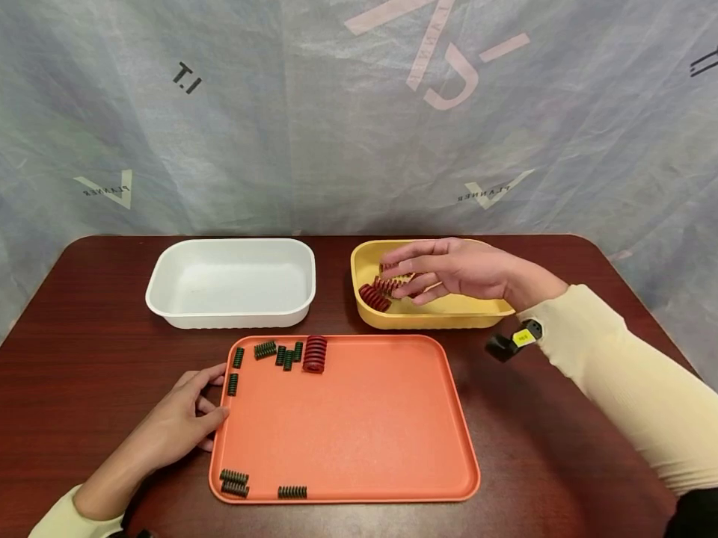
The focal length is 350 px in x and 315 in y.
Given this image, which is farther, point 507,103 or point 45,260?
point 45,260

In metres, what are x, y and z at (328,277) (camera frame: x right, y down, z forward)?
(-0.055, 0.016, 0.620)

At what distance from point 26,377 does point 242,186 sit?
0.43 m

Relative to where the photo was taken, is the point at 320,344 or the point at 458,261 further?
the point at 320,344

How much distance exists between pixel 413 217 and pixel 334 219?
0.470ft

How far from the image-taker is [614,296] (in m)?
0.67

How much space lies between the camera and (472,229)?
2.342 feet

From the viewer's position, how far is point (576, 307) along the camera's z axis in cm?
36.4

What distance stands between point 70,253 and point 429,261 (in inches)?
24.66

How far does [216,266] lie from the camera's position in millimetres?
570

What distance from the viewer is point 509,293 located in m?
0.41

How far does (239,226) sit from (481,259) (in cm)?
43.1

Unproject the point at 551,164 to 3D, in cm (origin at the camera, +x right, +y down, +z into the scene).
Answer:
(29.7, -18.1, 59.4)

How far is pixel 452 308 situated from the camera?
588 mm

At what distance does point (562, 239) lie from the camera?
75.8cm

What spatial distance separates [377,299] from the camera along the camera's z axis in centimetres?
55.7

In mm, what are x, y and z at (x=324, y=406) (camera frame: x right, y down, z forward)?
(-45, 197, 452)

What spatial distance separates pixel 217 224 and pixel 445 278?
411 millimetres

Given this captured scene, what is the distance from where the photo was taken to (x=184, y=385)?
0.40m

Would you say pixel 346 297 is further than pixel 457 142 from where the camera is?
Yes

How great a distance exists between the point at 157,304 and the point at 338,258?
1.034 feet

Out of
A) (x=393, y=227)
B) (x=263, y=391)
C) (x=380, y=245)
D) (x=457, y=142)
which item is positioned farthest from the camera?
(x=393, y=227)

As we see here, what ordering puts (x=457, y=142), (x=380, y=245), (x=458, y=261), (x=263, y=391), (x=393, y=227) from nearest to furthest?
1. (x=458, y=261)
2. (x=263, y=391)
3. (x=457, y=142)
4. (x=380, y=245)
5. (x=393, y=227)
